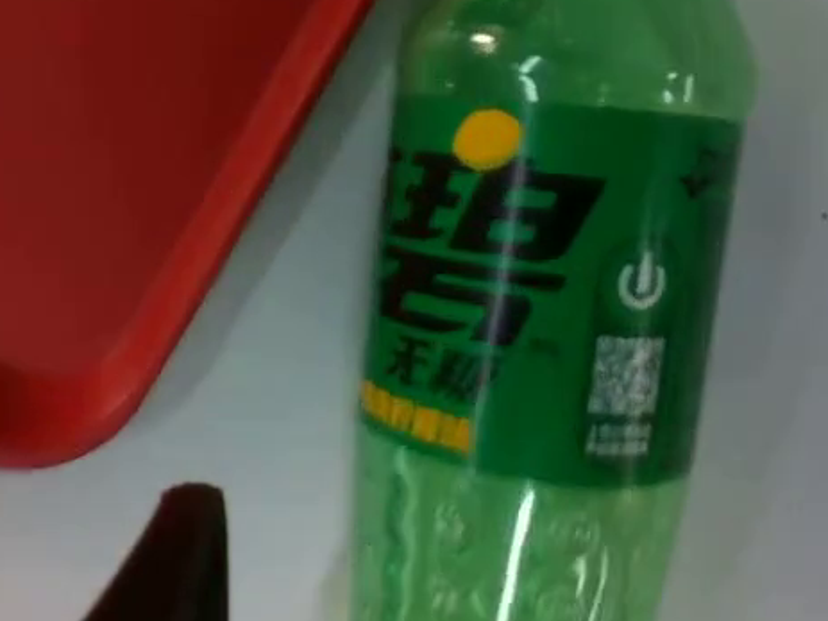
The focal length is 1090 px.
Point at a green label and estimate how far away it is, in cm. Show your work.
Position in the image: (553, 235)
Endpoints: (525, 477), (570, 106)
Span in the image = √((570 - 525)² + (477 - 106)²) = 374 px
Actual span ≈ 6.1 cm
Depth = focal length · actual span / span in the image = 1090 · 6.1 / 374 = 17.8 cm
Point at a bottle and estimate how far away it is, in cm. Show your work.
Position in the image: (576, 88)
Endpoints: (385, 214), (721, 255)
Span in the image = √((721 - 385)² + (255 - 214)²) = 338 px
Actual span ≈ 5.7 cm
Depth = focal length · actual span / span in the image = 1090 · 5.7 / 338 = 18.4 cm
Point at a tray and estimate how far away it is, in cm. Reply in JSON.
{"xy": [13, 47], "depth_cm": 23.4}
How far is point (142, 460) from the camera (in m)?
0.24
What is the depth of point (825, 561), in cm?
23.9
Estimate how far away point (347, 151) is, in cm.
23.6
